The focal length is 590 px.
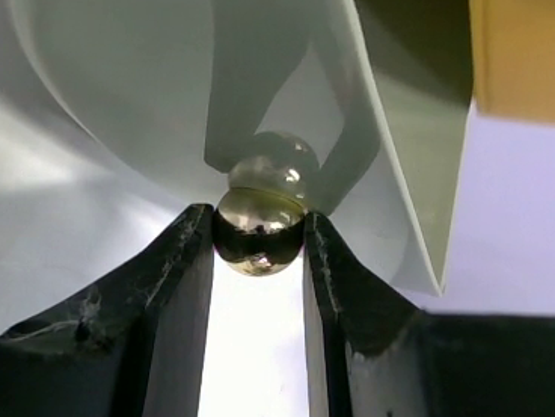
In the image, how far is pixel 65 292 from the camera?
17.0 centimetres

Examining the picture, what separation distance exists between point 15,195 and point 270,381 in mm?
228

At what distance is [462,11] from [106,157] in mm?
161

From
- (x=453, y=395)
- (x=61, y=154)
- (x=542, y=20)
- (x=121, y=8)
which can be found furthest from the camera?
(x=542, y=20)

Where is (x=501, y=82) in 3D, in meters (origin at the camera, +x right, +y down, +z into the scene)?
(0.084, -0.047, 0.219)

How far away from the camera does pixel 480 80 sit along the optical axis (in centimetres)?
22.0

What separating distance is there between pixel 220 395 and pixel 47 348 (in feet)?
0.744

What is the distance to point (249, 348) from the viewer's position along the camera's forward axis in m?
0.306

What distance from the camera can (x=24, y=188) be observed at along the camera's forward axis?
149 mm

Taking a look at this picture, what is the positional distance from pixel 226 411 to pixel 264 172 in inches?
7.38

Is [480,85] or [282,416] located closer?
[480,85]

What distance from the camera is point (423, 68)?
0.245 m

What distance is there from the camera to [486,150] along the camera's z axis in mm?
620

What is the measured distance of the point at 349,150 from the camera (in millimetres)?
127

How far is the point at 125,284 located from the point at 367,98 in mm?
55

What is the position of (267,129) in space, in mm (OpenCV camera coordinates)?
(-2, -17, 127)

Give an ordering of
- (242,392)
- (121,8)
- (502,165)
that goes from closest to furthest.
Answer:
(121,8), (242,392), (502,165)

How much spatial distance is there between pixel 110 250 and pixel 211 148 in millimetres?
66

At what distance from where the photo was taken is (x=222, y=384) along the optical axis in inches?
11.04

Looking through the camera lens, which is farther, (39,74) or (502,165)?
(502,165)

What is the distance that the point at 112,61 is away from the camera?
121 mm

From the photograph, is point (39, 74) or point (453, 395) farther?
point (39, 74)

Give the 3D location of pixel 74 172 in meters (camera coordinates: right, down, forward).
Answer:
(-0.056, -0.010, 0.165)
